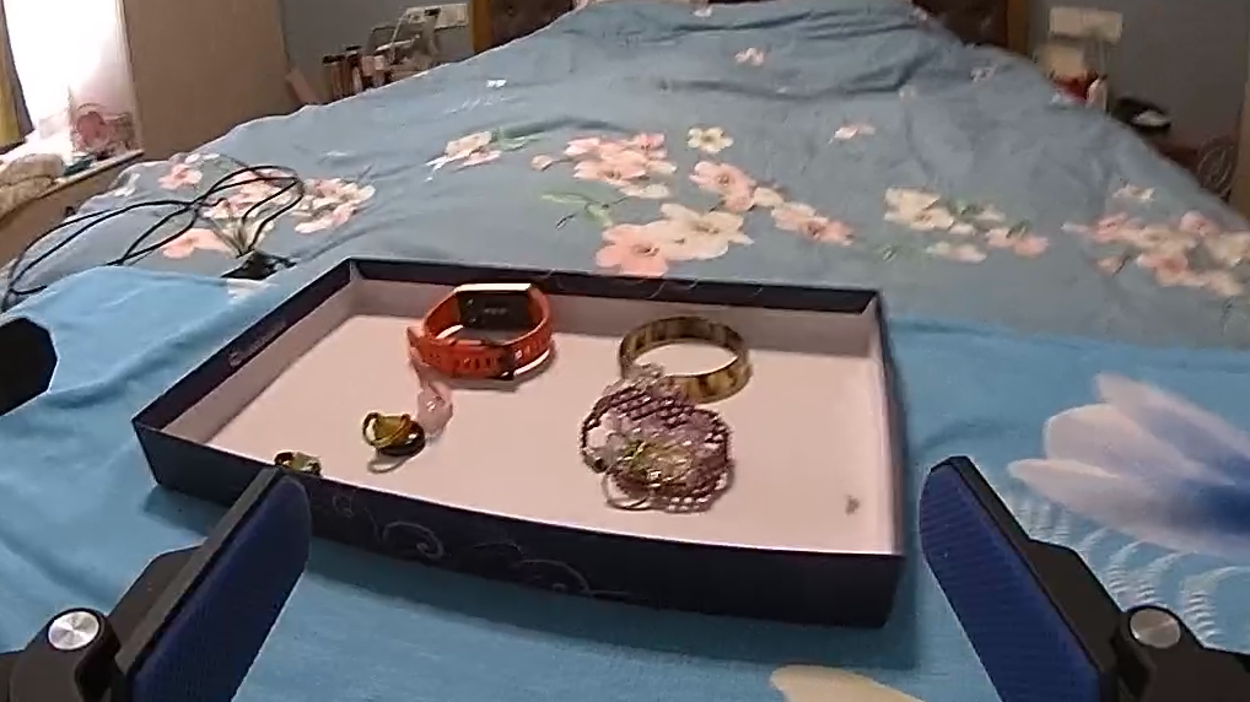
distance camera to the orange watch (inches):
15.7
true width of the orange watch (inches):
2.9
